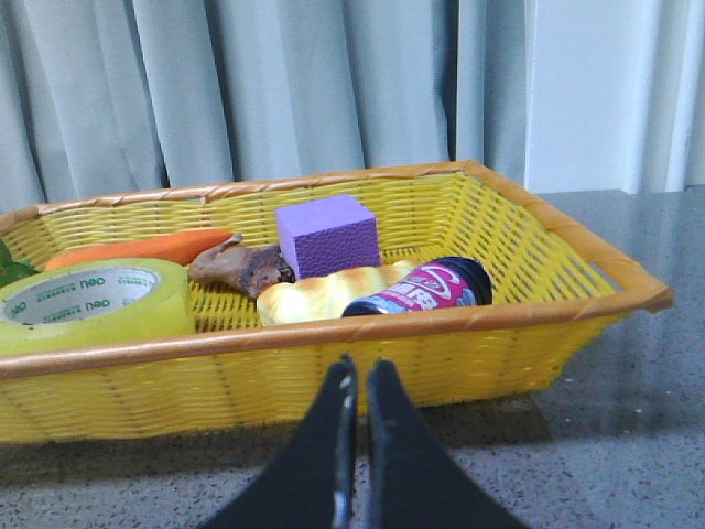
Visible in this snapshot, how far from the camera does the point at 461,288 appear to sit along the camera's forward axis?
0.29 metres

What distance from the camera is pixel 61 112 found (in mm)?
612

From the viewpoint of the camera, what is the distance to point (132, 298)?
1.120 ft

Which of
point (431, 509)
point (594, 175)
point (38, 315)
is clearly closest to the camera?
point (431, 509)

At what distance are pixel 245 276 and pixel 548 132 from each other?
41.2cm

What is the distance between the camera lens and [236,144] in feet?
2.17

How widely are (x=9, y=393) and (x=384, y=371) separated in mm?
196

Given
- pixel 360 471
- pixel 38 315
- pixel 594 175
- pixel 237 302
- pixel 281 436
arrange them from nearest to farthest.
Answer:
pixel 360 471 → pixel 281 436 → pixel 38 315 → pixel 237 302 → pixel 594 175

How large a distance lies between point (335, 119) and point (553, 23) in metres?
0.25

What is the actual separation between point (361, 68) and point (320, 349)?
19.18 inches

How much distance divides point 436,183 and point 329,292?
0.19 meters

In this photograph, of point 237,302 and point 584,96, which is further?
point 584,96

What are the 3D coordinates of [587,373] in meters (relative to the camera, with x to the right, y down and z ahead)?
(0.127, 0.066, 0.298)

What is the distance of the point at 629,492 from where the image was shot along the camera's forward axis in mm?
220

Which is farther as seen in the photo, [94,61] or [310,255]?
[94,61]

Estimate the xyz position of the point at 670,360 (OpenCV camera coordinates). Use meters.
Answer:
(0.175, 0.060, 0.304)

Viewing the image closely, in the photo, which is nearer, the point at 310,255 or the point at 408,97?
the point at 310,255

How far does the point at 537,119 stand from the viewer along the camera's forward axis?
0.62 meters

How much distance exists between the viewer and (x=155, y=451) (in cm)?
26.0

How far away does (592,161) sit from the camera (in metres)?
0.63

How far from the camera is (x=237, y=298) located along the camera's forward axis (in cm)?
40.8

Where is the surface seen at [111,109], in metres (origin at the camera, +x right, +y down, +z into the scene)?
(-0.274, -0.161, 0.609)

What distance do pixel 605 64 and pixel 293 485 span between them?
24.82 inches
